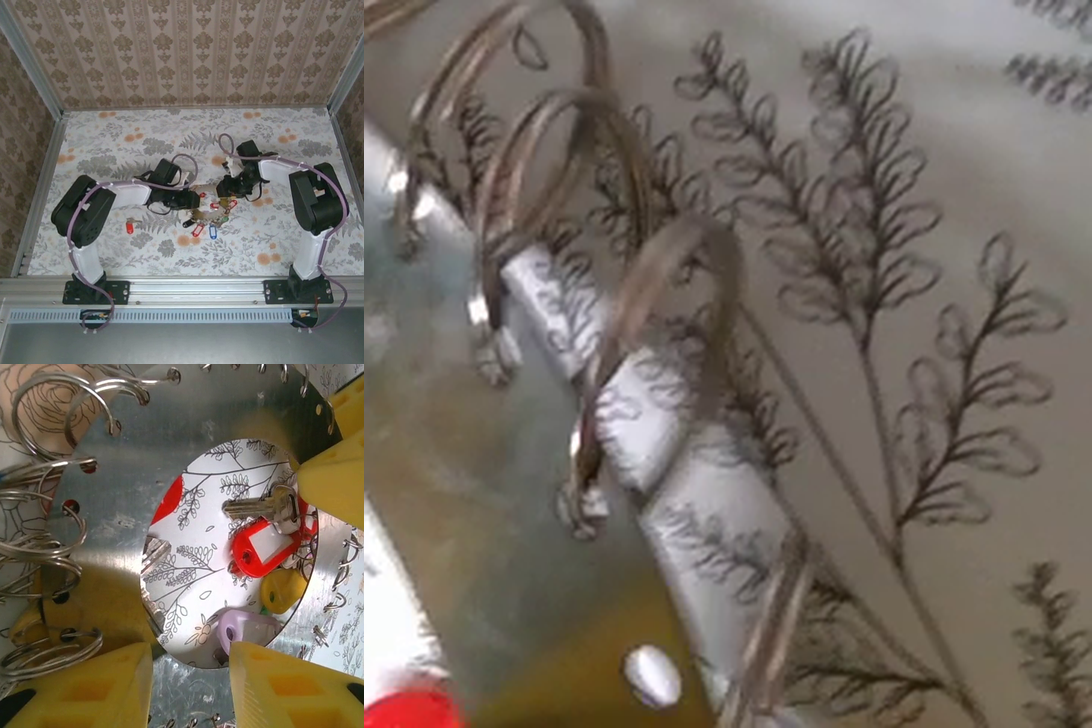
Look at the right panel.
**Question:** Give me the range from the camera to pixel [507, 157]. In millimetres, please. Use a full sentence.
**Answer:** The camera is separated from pixel [507, 157] by 97 millimetres.

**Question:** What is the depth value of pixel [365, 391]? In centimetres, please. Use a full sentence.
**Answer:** Pixel [365, 391] lies at roughly 10.1 centimetres from the camera.

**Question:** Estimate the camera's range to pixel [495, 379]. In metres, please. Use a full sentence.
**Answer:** Pixel [495, 379] lies at roughly 0.094 metres from the camera.

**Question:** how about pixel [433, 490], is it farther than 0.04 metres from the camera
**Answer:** yes

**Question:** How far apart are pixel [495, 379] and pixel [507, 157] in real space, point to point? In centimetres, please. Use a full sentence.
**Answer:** The distance from pixel [495, 379] to pixel [507, 157] is 1.9 centimetres.

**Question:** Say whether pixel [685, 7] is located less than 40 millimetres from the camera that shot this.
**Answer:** no

